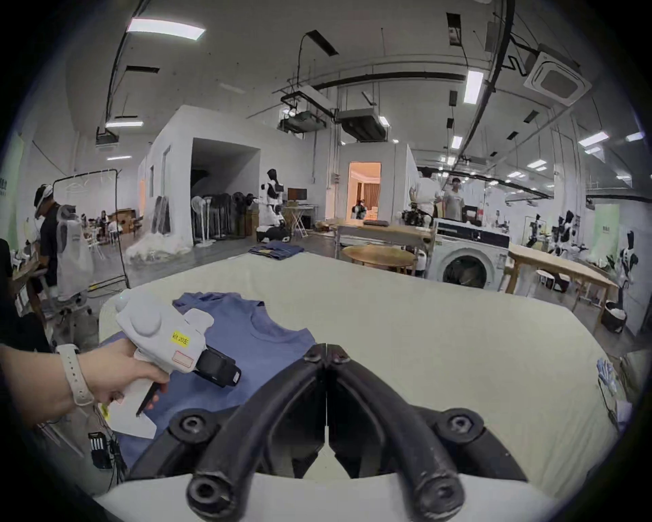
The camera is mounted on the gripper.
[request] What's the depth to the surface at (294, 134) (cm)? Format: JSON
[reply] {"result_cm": 559}
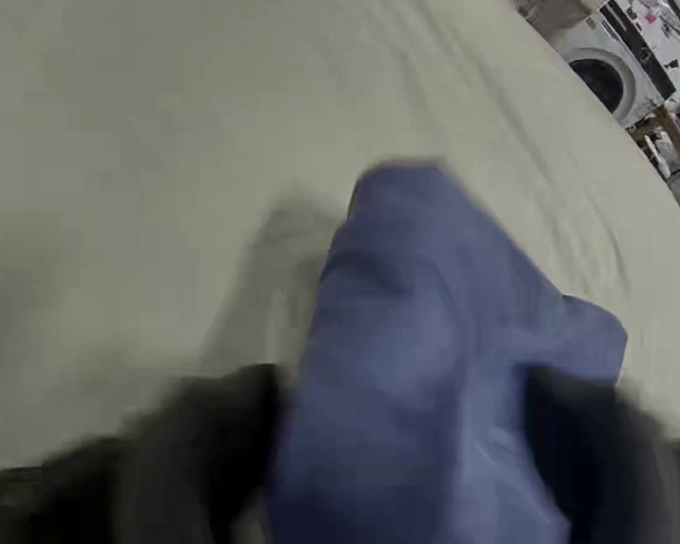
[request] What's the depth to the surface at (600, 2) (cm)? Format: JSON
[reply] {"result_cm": 78}
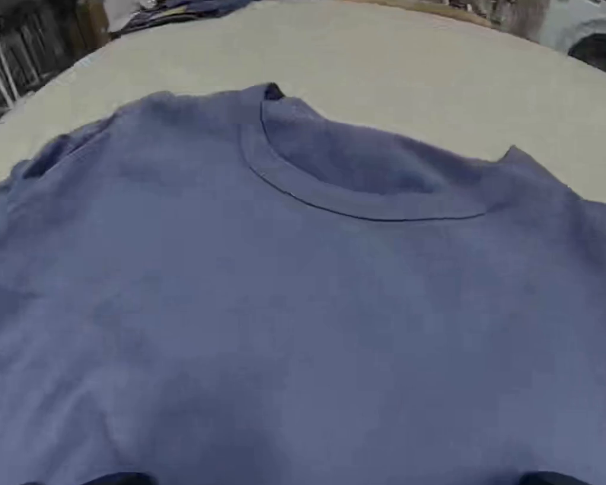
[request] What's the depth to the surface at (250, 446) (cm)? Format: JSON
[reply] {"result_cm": 11}
